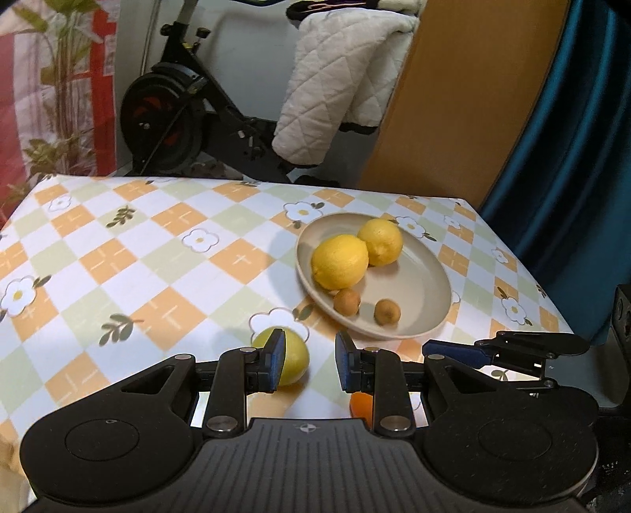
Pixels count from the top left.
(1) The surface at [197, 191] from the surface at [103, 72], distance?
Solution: 73.0cm
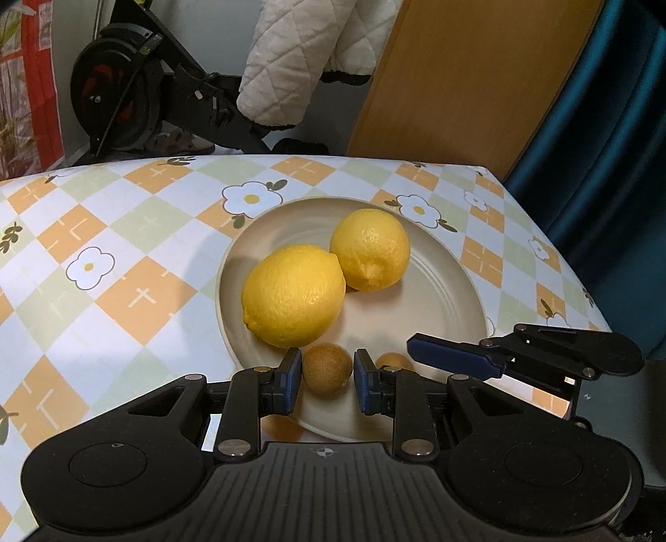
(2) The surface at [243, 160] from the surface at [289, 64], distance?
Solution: 36.7cm
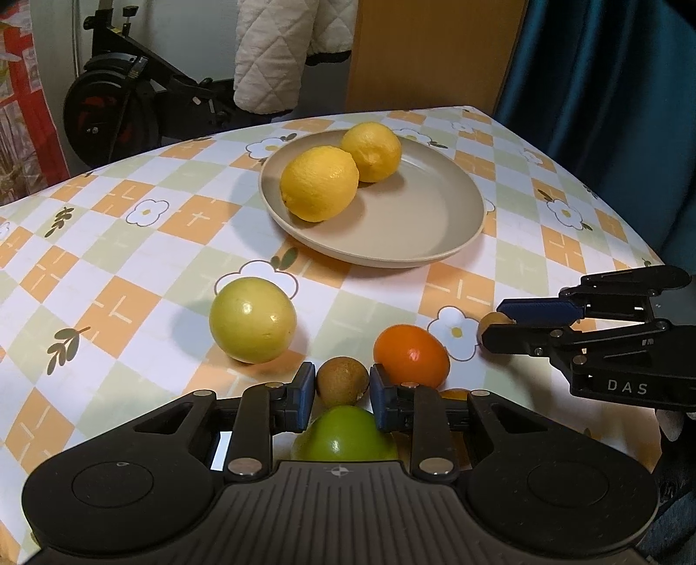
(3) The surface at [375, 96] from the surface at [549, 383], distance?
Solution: 60.1cm
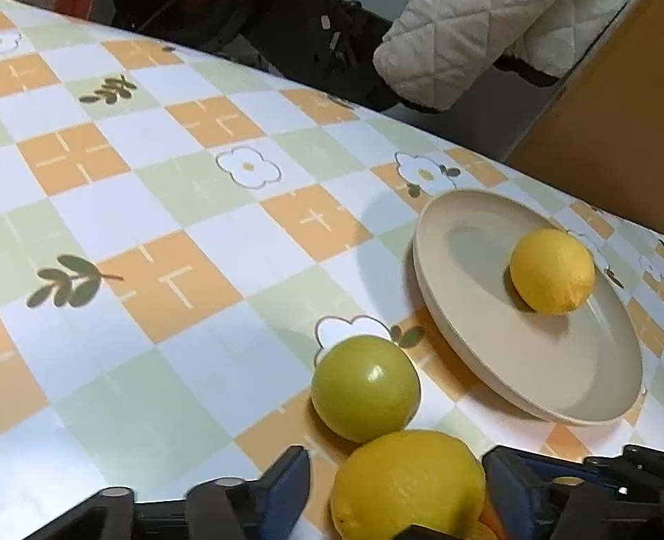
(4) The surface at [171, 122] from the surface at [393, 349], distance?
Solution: 22.4cm
